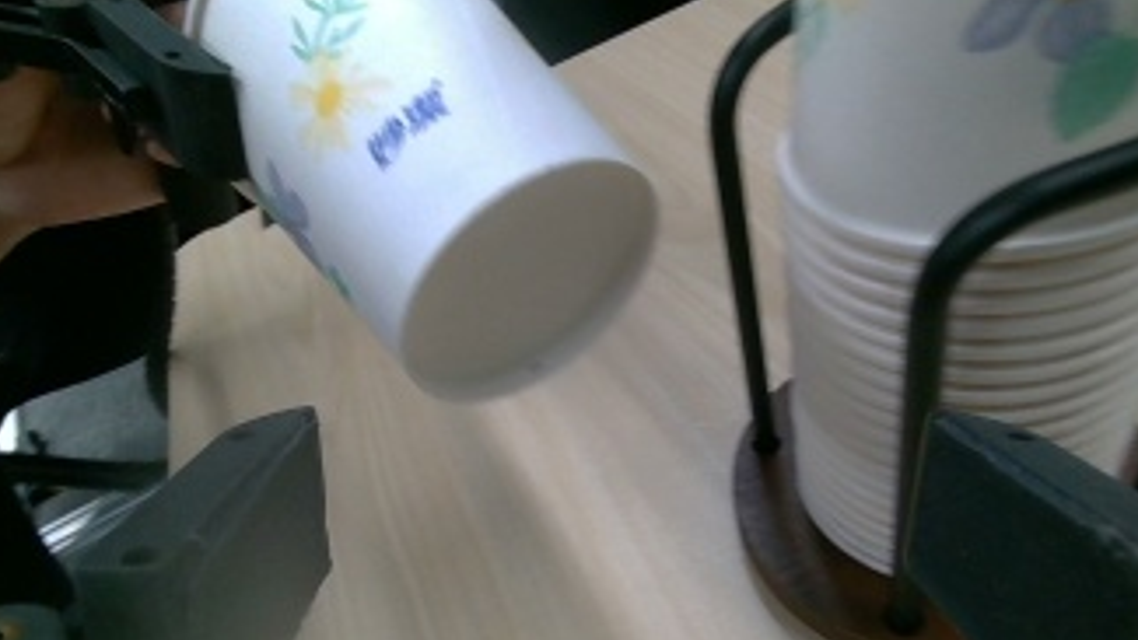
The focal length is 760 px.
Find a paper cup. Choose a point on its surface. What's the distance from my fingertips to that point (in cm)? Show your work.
Where the fingertips would meet: pixel (608, 445), depth: about 11.2 cm
Paper cup: pixel (449, 183), depth: about 11.4 cm
Forward = object depth - fingertip depth = 11.4 - 11.2 = 0.2 cm
Right of the fingertips: about -2.4 cm
Down from the fingertips: about -3.9 cm
Straight-line distance = sqrt(forward^2 + right^2 + down^2) = sqrt(0.2^2 + (-2.4)^2 + (-3.9)^2) = 4.6 cm
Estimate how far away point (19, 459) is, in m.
1.253
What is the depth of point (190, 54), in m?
0.136
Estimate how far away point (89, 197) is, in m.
0.255
